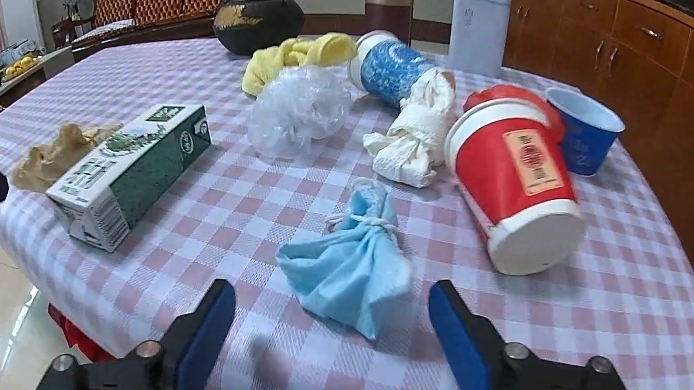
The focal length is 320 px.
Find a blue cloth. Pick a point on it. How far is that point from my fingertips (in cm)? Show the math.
Where the fingertips would meet: pixel (333, 289), depth ≈ 12.9 cm
Blue cloth: pixel (346, 276), depth ≈ 12.5 cm
Ahead = object depth − fingertip depth = 12.5 − 12.9 = -0.4 cm
Right of the fingertips ≈ 0.5 cm
Down from the fingertips ≈ -0.6 cm
Distance = √(ahead² + right² + down²) = √((-0.4)² + 0.5² + (-0.6)²) = 0.9 cm
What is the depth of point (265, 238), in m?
0.172
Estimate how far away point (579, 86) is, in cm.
100.1
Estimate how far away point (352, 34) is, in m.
2.365
